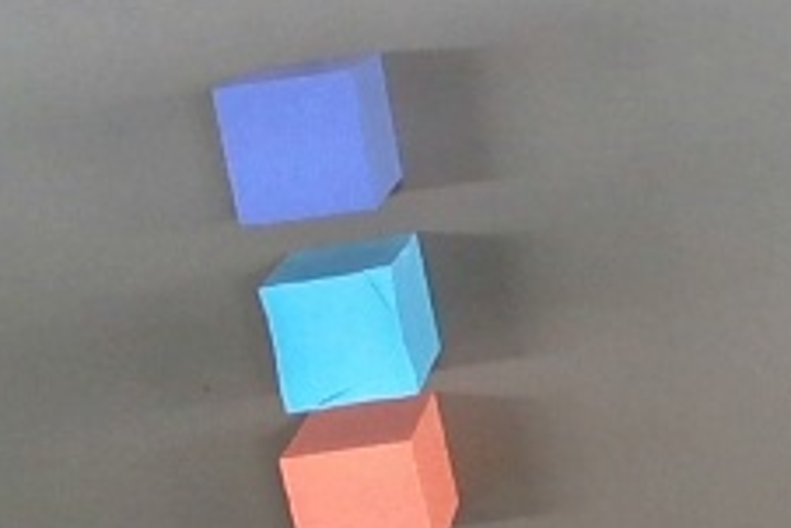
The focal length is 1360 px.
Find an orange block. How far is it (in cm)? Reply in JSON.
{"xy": [369, 484], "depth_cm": 60.8}
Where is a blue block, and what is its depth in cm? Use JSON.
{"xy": [348, 309], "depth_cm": 58.4}
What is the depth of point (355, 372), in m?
0.592
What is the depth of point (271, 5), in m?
0.617
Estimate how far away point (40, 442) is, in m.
0.679
